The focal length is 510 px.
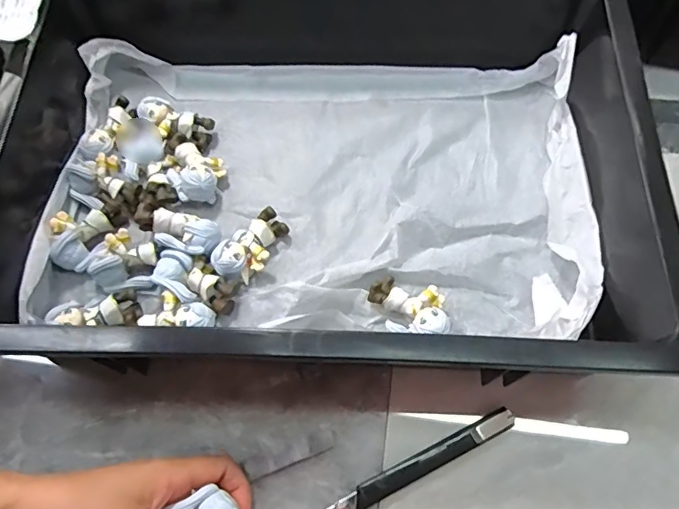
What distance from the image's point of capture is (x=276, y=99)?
1.612 ft

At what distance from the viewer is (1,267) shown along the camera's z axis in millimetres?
385

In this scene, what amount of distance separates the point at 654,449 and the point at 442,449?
0.484 ft

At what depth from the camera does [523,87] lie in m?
0.47

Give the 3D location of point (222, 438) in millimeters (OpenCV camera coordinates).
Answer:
(-83, 130, 354)

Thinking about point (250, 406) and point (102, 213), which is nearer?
point (250, 406)

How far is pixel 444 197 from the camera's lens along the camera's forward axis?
42.8cm

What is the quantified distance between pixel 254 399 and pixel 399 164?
0.23 metres

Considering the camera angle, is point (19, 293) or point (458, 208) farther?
point (458, 208)

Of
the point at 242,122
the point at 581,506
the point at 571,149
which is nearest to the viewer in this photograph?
the point at 581,506

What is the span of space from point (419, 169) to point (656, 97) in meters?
0.23

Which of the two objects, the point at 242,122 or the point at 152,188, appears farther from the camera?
the point at 242,122

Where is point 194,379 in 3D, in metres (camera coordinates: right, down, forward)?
(-0.105, 0.091, 0.366)

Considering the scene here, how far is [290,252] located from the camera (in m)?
0.41

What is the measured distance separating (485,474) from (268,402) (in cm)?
15.9

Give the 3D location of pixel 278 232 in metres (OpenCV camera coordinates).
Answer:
(-0.049, -0.017, 0.412)

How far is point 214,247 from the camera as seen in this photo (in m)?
0.39

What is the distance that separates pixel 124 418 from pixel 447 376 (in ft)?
0.77

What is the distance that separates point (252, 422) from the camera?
356 mm

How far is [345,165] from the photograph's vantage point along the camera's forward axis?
44.8 cm

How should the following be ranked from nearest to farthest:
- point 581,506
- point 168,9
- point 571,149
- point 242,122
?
point 581,506 < point 571,149 < point 242,122 < point 168,9

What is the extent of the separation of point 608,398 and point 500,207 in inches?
6.51

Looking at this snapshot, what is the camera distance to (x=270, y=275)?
1.304ft
